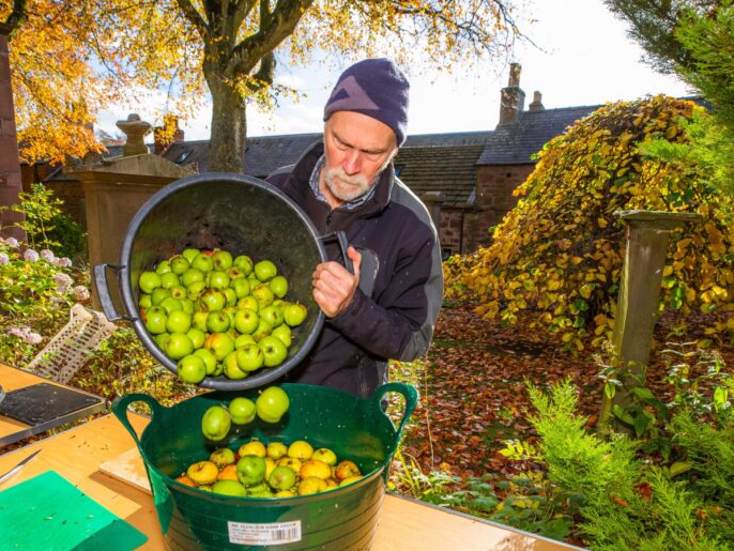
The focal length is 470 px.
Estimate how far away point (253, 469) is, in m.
1.136
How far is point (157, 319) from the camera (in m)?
1.272
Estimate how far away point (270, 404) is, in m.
1.275
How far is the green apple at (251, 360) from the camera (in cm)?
123.2
